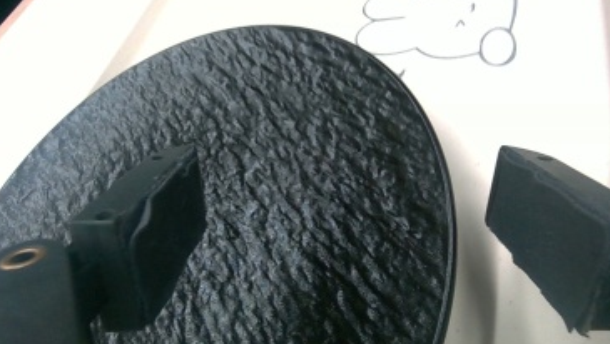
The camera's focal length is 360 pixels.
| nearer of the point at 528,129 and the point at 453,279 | The point at 453,279. |
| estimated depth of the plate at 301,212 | 0.123 m. |
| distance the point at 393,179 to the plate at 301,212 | 0.033 m. |
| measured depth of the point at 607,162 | 0.110 m. |
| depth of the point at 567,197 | 0.071 m. |
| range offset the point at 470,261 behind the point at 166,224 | 0.029 m. |
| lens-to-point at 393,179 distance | 0.112 m. |
